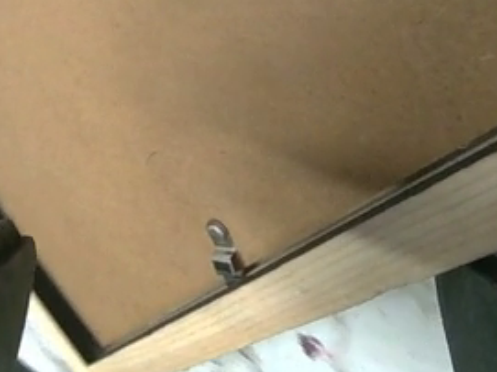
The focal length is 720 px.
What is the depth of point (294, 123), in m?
0.155
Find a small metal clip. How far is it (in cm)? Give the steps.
Position in the image: (226, 259)
Edge pixels: (209, 222), (235, 281)
Apparent size = √((235 − 209)² + (281 − 222)²) = 64 px
Actual size ≈ 1.7 cm
Distance from the camera = focal length × actual size ÷ apparent size = 720 × 1.7 ÷ 64 = 19.1 cm
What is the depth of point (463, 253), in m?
0.128
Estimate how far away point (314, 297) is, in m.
0.164
